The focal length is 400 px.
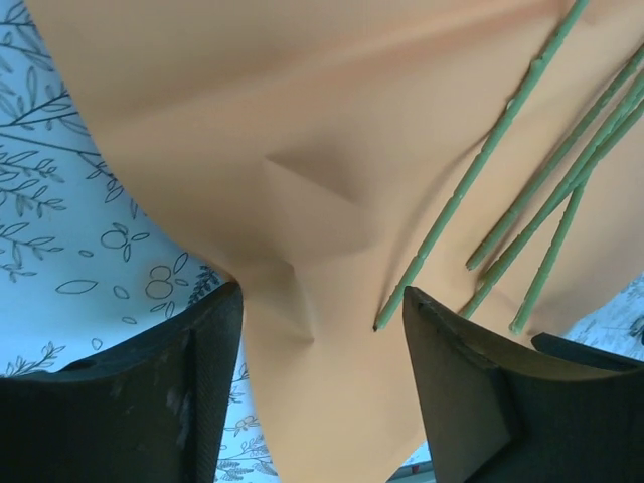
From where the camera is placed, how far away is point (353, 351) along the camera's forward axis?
0.687ft

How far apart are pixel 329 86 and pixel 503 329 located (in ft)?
0.763

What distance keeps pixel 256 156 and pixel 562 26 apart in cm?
15.0

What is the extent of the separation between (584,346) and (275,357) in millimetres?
228

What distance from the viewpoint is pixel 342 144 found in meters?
0.146

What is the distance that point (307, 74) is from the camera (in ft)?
0.417

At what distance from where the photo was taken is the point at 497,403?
0.067 metres

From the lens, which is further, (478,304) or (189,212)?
(478,304)

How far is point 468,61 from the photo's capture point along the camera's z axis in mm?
158

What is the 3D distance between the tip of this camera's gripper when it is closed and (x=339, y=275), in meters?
0.029

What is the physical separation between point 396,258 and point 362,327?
4.1 centimetres

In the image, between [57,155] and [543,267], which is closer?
[57,155]

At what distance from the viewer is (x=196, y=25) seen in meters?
0.105

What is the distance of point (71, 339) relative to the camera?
0.420 feet

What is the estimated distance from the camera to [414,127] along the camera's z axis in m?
0.159

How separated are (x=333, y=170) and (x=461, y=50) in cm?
7.0

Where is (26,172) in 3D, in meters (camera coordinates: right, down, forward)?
(-0.076, -0.018, 0.102)

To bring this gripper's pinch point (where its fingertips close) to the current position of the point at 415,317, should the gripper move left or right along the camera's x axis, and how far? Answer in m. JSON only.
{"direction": "right", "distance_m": 0.030}

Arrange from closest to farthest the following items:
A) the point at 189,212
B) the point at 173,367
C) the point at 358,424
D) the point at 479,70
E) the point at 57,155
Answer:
the point at 173,367
the point at 57,155
the point at 189,212
the point at 479,70
the point at 358,424

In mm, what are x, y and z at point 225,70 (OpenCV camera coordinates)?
(-27, -50, 114)

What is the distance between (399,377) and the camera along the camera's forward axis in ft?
0.808

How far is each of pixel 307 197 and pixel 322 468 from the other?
7.50 inches

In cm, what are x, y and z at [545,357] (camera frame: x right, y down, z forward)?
(4.7, 2.4, 8.0)

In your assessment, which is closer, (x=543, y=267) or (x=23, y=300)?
(x=23, y=300)

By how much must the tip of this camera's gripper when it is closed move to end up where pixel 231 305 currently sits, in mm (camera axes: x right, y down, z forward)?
(-30, 2, -17)

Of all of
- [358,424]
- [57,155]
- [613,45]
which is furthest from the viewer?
[358,424]

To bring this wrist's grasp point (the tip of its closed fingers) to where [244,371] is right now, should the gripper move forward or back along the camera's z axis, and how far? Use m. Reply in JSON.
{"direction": "forward", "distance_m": 0.026}
